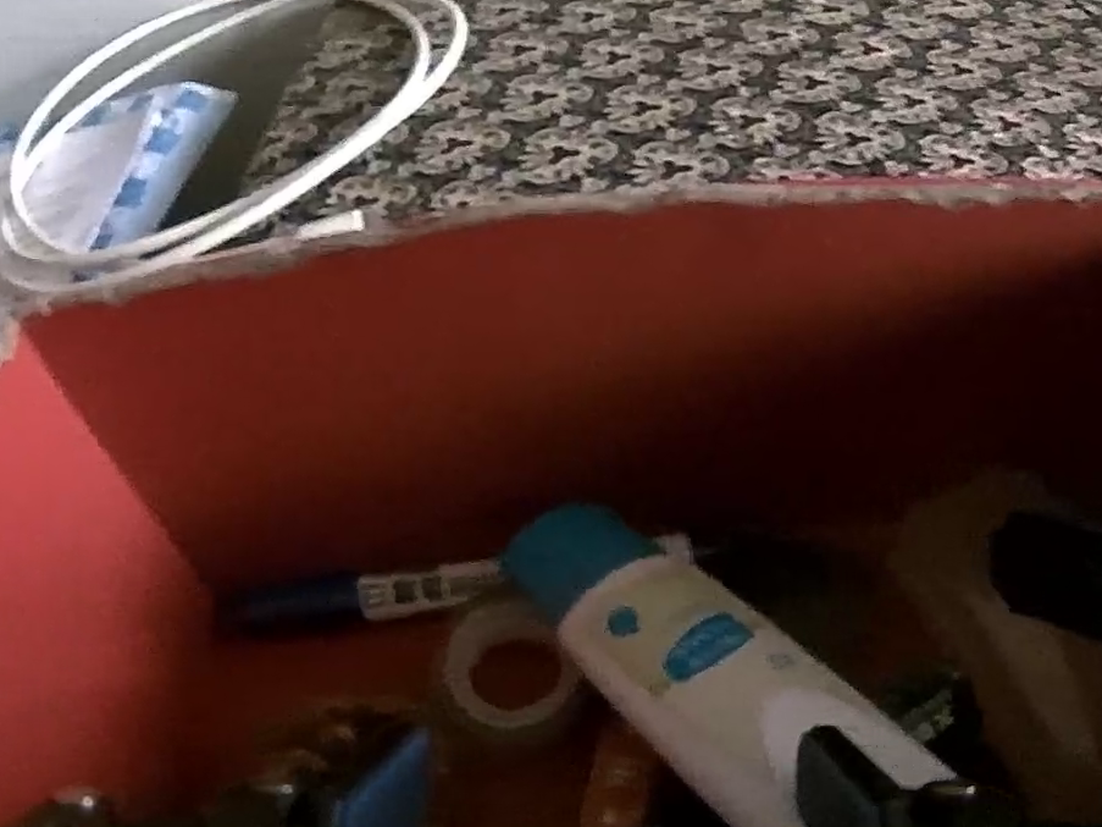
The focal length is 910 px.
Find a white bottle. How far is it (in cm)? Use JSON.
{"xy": [690, 666], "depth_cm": 18.9}
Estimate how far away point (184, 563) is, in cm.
22.9
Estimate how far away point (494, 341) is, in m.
0.18
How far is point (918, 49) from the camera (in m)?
0.43
